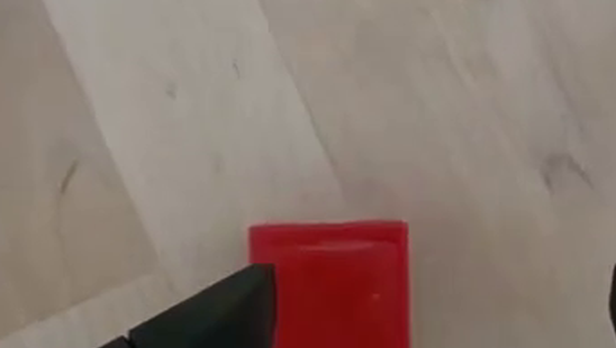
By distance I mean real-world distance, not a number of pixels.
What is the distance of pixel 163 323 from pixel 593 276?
104mm

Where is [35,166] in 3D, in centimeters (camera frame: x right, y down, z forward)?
(-6.2, -0.2, 14.4)

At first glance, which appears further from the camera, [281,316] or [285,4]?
[285,4]

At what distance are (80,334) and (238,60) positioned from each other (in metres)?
0.073

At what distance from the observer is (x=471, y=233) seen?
0.450ft

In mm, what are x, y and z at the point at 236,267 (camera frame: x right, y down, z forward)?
(-16, 22, 140)

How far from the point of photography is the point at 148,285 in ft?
0.462

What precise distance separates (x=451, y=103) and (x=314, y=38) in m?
0.037

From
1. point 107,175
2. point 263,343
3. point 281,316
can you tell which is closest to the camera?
point 263,343

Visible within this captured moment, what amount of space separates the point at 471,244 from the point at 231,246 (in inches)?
2.24

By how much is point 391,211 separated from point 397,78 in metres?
0.032

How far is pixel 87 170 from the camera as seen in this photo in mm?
143

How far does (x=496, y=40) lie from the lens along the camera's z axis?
140mm

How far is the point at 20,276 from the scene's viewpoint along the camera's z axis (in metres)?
0.142

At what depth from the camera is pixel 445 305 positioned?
13.7 cm

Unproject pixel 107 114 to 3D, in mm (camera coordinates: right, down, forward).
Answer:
(-46, -14, 144)

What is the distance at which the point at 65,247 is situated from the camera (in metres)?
0.142

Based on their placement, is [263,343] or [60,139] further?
[60,139]

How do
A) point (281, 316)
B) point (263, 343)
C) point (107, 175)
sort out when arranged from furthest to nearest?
point (107, 175) → point (281, 316) → point (263, 343)

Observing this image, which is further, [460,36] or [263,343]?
[460,36]

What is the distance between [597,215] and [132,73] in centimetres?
11.7

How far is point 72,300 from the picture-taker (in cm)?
14.1

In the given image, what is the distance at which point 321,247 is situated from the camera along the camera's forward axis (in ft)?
0.405
